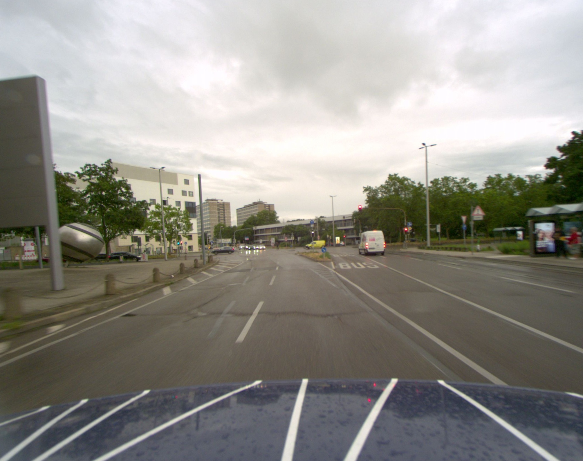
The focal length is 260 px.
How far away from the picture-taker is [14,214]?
10.7 m

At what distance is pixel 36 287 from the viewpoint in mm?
13238

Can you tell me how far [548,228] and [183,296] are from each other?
19.2 metres

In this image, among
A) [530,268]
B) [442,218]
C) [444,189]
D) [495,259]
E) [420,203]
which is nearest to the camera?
[530,268]

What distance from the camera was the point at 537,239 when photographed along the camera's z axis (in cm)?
1446

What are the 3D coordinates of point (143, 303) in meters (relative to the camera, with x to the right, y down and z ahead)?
(-4.76, 2.40, 8.70)

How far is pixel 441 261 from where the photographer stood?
61.0 feet

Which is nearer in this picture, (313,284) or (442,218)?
(313,284)

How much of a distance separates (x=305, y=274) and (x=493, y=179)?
8460cm

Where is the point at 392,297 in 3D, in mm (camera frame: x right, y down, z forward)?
(3030, 2009, 7590)

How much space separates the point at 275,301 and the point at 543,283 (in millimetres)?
9459

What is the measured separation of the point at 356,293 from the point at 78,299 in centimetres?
943

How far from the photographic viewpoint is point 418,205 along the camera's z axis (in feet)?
172

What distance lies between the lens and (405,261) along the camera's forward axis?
2021 cm

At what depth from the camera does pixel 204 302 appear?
8343 mm

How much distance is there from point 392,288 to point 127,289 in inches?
404

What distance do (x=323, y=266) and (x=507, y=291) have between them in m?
11.4

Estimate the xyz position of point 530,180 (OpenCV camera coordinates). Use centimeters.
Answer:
(5489, -1140, 5823)

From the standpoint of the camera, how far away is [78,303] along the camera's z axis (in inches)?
334

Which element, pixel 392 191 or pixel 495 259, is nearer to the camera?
pixel 495 259

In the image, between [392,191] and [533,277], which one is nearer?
[533,277]

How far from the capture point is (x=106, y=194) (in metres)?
35.3

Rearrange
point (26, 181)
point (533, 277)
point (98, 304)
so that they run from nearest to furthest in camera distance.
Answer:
point (98, 304) → point (533, 277) → point (26, 181)
